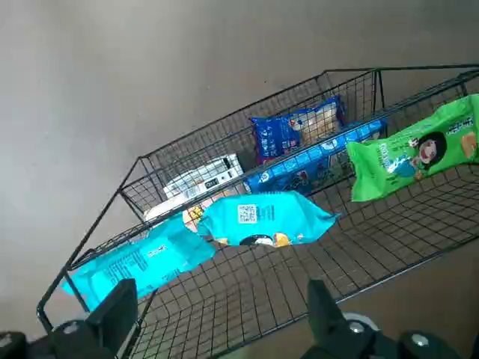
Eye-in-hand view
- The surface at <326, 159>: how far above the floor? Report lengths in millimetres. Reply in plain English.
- It's 205 mm up.
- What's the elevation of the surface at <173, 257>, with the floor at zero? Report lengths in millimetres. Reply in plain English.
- Its height is 387 mm.
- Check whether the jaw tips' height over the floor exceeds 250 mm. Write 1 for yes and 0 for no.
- 1
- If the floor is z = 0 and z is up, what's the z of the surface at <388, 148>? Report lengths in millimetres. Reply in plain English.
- It's 391 mm up.
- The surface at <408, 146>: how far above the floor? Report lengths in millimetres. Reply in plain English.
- Its height is 391 mm.
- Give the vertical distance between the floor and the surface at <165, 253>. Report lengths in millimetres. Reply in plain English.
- Its height is 388 mm.
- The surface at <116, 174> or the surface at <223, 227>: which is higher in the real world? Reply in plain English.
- It's the surface at <223, 227>.
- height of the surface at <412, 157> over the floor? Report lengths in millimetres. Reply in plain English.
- Its height is 390 mm.
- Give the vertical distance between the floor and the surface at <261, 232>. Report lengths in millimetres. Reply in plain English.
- Its height is 395 mm.
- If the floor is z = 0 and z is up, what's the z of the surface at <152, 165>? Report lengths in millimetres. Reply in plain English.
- It's 0 mm up.
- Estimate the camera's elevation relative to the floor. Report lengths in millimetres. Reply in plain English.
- The camera is at 628 mm.
